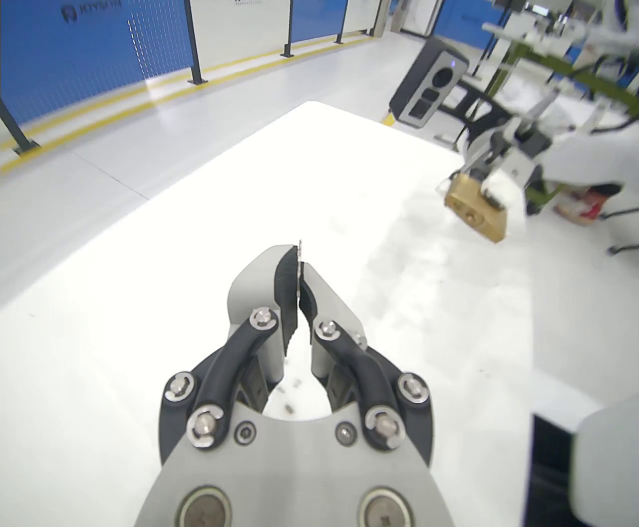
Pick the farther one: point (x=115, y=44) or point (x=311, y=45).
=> Point (x=311, y=45)
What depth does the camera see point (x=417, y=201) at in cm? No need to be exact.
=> 45 cm
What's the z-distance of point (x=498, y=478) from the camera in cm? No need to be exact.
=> 21 cm
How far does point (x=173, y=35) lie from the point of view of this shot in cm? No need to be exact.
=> 167 cm
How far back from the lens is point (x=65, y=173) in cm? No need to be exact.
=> 122 cm
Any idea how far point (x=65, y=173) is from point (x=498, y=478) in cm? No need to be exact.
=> 194 cm
